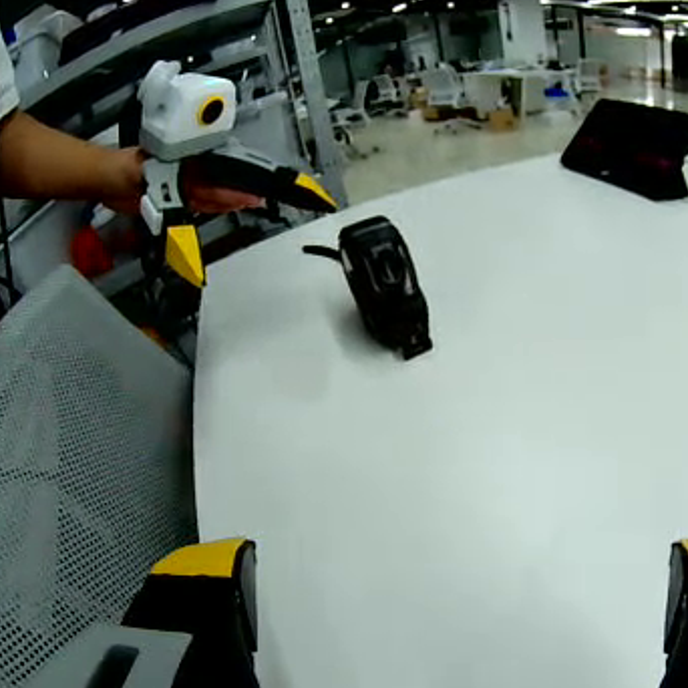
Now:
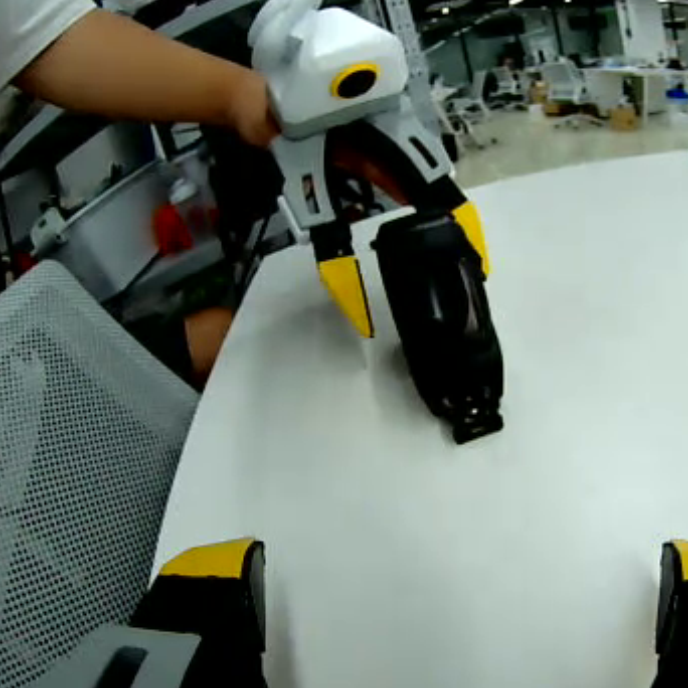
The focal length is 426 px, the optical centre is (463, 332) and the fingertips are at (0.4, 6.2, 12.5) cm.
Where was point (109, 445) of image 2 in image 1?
[125, 417]
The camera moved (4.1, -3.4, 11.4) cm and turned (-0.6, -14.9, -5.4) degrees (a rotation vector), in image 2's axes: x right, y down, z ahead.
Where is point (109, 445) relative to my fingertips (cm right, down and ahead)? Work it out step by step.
Match in image 1: (125, 417)
Lens distortion: too large to triangulate
Depth ≈ 20.1 cm
Right of the camera ≈ -23.2 cm
Down from the camera ≈ 7.4 cm
From the fingertips = (right, down, depth) - fingertips = (-23.2, 7.4, 20.1) - (0.4, 6.2, 12.5) = (-23.6, 1.2, 7.6) cm
Between the fingers? no
